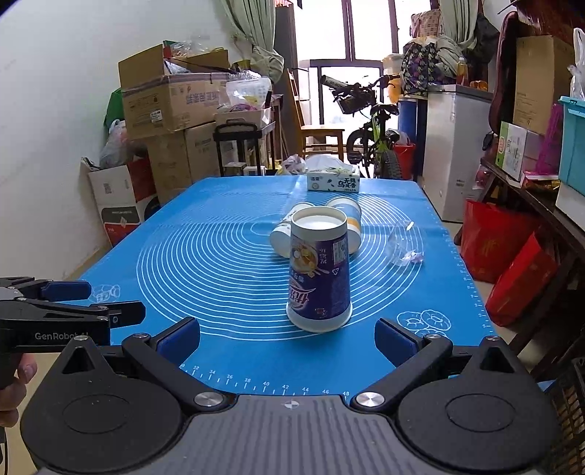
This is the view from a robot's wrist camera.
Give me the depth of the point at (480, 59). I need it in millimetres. Close to 1279 mm.
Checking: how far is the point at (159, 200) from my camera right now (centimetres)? Estimated at 119.3 cm.
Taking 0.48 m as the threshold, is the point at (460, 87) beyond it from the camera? yep
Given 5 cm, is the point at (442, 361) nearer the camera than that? nope
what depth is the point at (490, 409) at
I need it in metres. It's roughly 0.040 m from the lens.
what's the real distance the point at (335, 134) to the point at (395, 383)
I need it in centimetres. The distance is about 210.1 cm.
